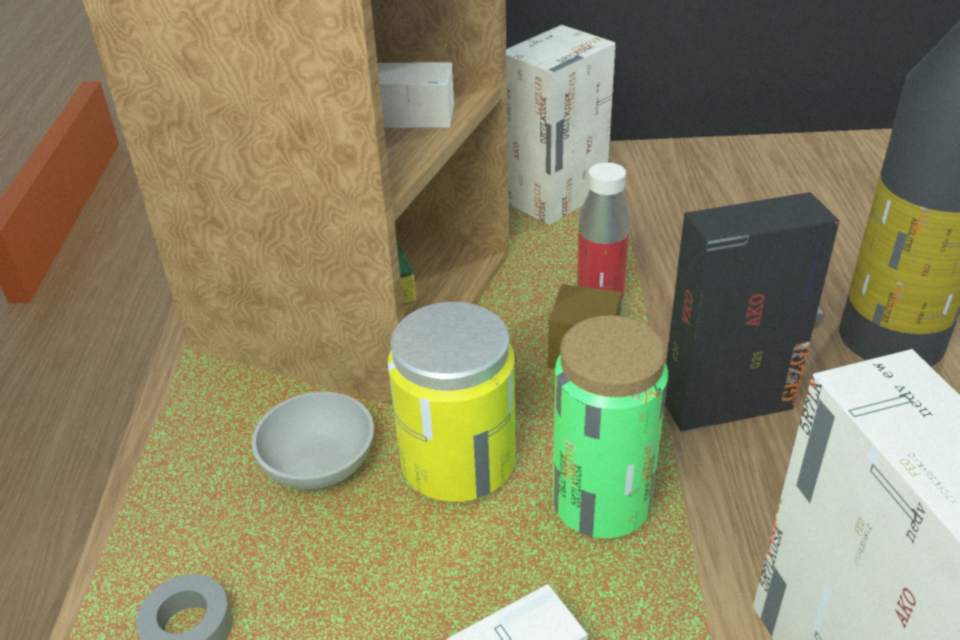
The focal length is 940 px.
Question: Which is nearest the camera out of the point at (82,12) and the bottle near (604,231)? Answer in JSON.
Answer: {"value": "bottle near (604,231)"}

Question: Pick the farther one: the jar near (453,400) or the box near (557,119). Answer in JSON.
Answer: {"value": "box"}

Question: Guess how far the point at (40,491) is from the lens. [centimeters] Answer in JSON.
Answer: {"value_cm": 171.3}

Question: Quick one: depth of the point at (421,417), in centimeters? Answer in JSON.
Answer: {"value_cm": 63.2}

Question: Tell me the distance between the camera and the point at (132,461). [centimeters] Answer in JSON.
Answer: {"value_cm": 73.0}

